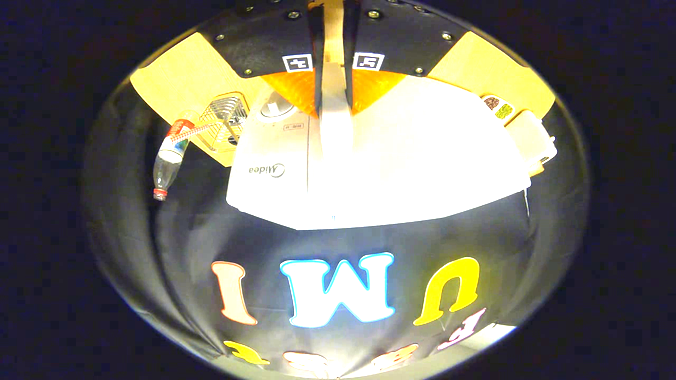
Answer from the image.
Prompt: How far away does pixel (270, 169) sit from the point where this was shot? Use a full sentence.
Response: The estimated depth of pixel (270, 169) from the camera is 0.13 metres.

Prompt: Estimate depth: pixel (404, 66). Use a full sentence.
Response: Judging by eye, pixel (404, 66) is 0.06 metres from the camera.

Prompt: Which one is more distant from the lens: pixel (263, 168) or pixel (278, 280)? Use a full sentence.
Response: Between pixel (263, 168) and pixel (278, 280), the more distant from the lens is pixel (278, 280).

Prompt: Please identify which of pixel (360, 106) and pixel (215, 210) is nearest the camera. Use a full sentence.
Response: Checking pixel (360, 106) against pixel (215, 210), the one with less depth is pixel (360, 106).

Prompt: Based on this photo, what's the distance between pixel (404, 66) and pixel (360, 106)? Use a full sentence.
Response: The estimated distance from pixel (360, 106) to pixel (404, 66) is 0.06 metres.

